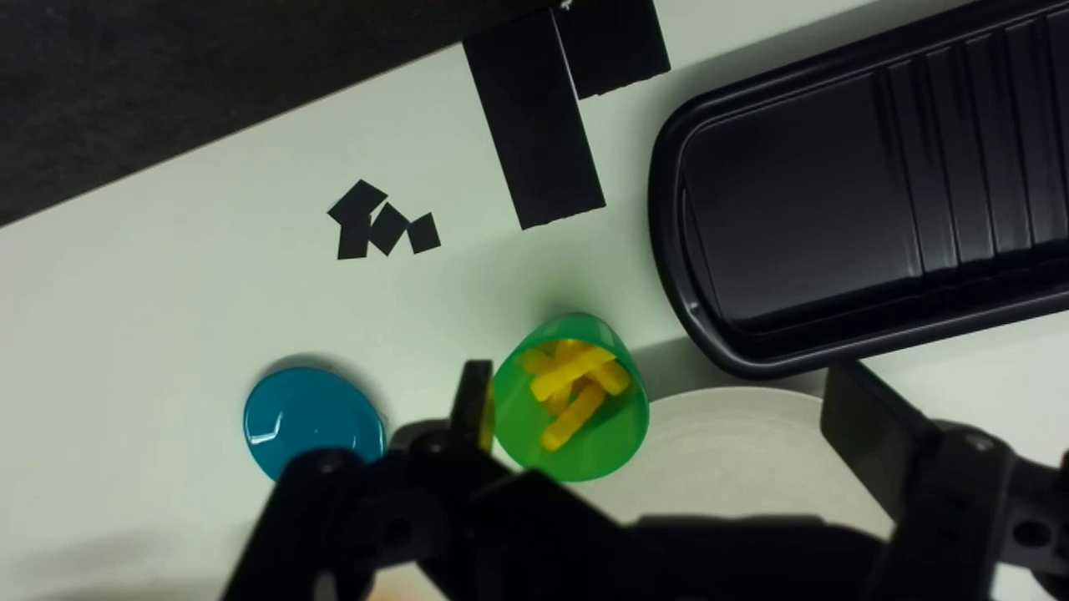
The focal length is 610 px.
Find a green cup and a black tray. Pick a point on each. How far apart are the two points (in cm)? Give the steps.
Green cup: at (603, 445), depth ~ 31.1 cm
Black tray: at (858, 215), depth ~ 31.8 cm
Difference in the image plane ~ 17.8 cm
Depth difference = 31.8 - 31.1 = 0.7 cm
Total distance = sqrt(difference in the image plane**2 + depth difference**2) = sqrt(17.8**2 + 0.7**2) = 17.8 cm
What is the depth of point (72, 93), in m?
1.204
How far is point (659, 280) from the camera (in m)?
0.348
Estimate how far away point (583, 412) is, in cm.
32.8
